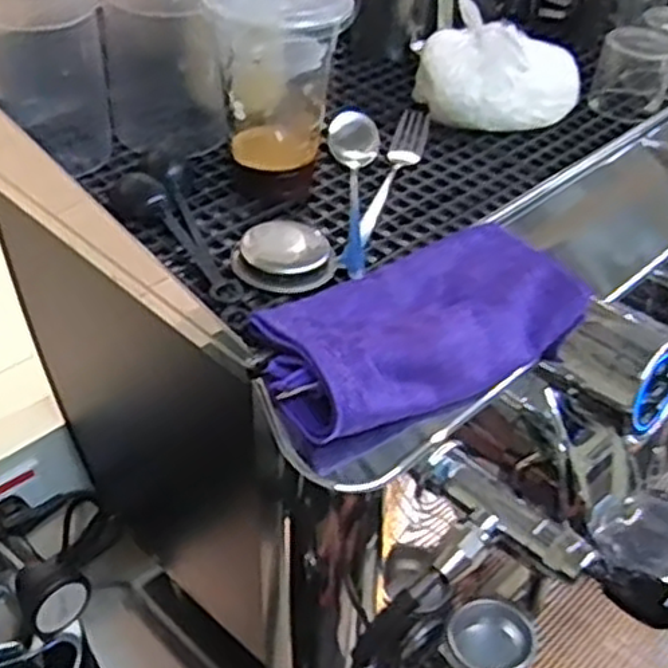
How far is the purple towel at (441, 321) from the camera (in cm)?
52.0
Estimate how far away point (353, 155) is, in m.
0.597
